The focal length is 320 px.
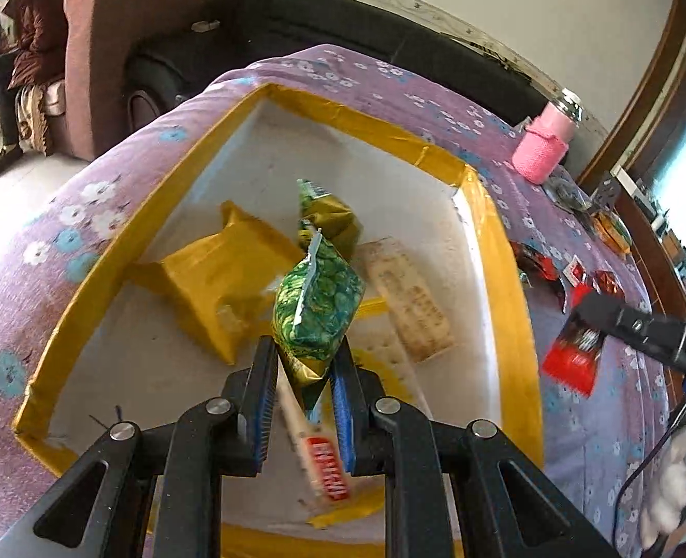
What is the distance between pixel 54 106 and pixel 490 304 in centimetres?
156.1

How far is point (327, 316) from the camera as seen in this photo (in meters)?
0.10

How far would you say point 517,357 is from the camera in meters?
0.18

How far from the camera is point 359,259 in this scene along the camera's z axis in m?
0.20

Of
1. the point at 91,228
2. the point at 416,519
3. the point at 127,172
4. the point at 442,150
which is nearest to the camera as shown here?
the point at 416,519

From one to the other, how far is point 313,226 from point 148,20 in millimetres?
1329

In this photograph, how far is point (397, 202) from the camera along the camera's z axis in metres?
0.27

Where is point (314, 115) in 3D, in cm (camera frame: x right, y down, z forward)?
(-2.4, -15.1, 26.7)

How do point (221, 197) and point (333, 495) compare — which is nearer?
point (333, 495)

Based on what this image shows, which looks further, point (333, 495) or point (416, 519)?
point (333, 495)

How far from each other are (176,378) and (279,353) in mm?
58

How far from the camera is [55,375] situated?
0.250ft

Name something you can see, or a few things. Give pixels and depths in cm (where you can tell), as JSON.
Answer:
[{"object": "yellow-rimmed white box", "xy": [519, 316], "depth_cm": 18.9}, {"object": "cracker pack", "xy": [413, 301], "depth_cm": 19.4}, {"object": "red packet", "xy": [573, 352]}, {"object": "green-gold packet", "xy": [327, 217], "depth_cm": 16.8}, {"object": "yellow packet", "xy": [218, 280], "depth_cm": 12.8}, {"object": "green snack packet", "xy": [317, 306], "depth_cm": 9.6}]

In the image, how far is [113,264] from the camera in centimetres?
10.8

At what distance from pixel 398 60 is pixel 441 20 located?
0.41 metres

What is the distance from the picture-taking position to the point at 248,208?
0.652ft

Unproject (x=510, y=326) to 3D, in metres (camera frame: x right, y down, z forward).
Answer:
(0.114, 0.033, 0.194)

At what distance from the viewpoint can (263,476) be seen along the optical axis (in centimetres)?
11.2
